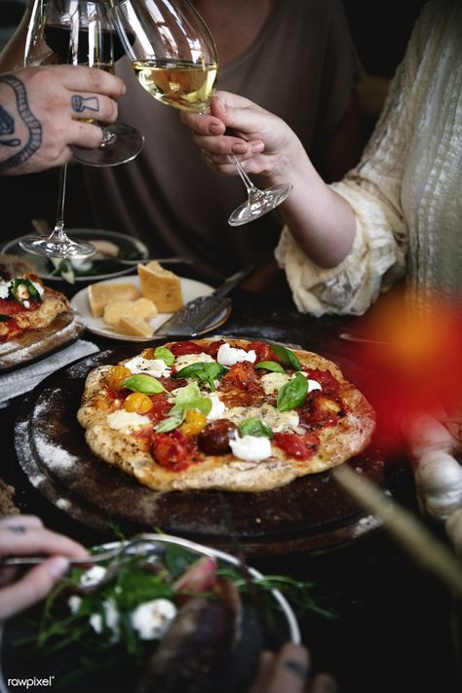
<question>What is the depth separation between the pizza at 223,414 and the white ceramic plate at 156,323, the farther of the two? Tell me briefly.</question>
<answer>About 24.9 centimeters.</answer>
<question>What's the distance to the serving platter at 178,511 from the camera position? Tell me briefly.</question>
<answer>It's 85.5 centimeters away.</answer>
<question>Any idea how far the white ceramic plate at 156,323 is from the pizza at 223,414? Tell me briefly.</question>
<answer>Just about 27.9 centimeters.</answer>
